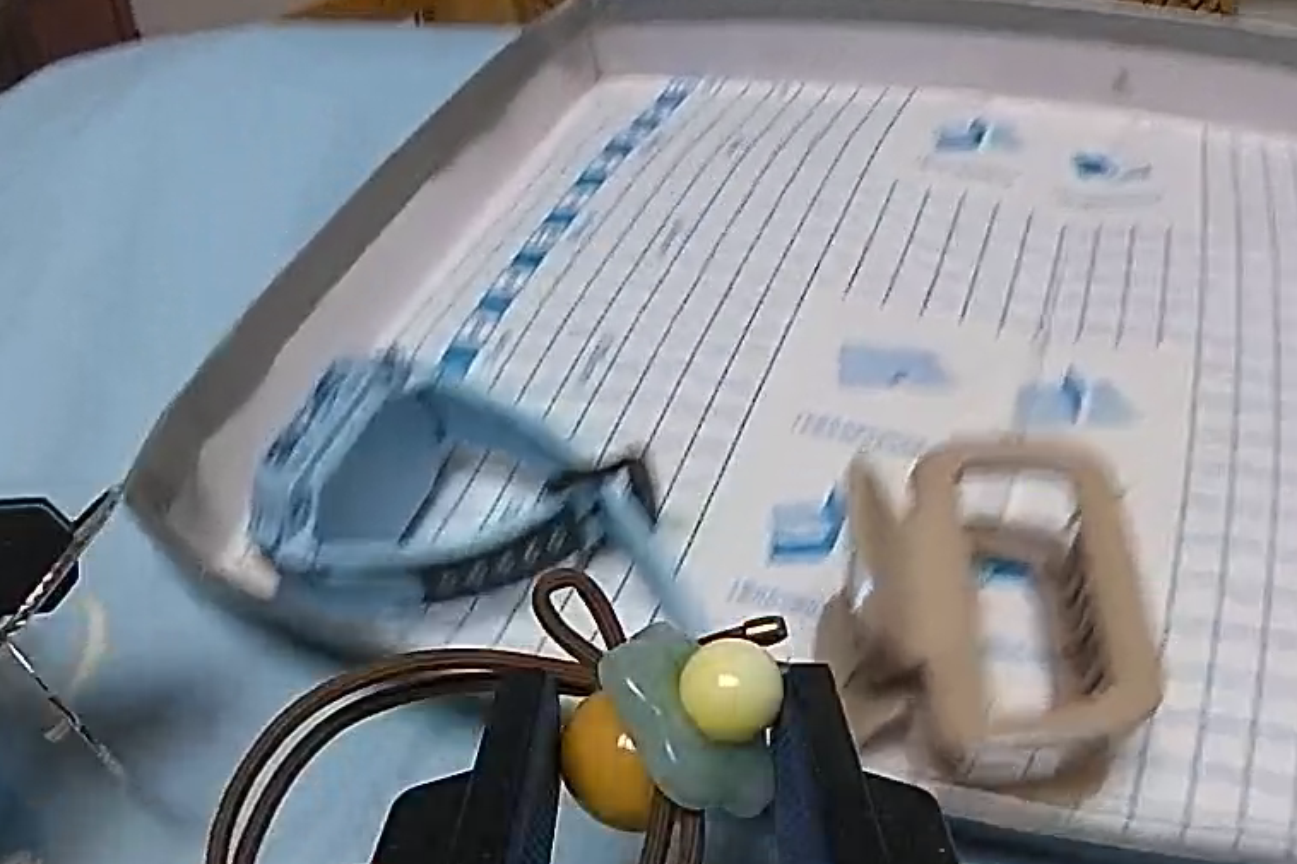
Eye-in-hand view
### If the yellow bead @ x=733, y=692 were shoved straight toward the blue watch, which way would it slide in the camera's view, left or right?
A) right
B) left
B

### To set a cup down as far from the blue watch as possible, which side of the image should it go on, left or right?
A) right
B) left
A

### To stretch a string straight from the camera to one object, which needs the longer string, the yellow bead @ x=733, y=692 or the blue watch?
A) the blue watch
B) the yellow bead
A

